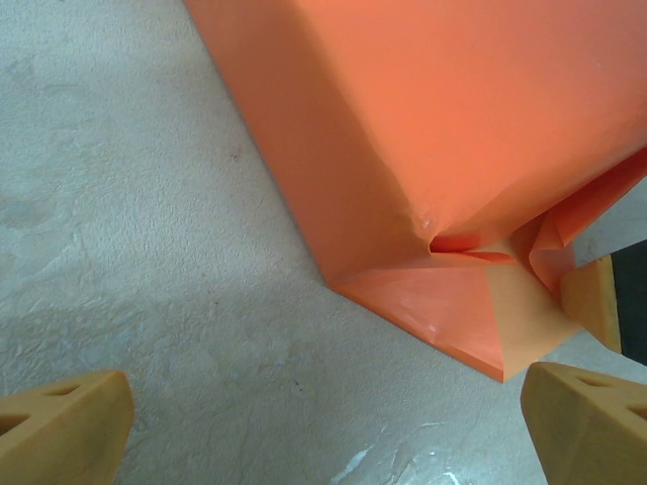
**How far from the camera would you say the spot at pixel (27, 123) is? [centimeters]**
Somewhere near 14 cm.

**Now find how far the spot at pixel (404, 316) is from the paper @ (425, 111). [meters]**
The distance is about 0.08 m.

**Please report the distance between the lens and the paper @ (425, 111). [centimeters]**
About 10 cm from the camera.

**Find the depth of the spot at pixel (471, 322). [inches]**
Roughly 6 in from the viewpoint.

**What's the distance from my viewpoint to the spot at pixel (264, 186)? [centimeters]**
About 16 cm from the camera.

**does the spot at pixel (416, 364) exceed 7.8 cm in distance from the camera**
yes

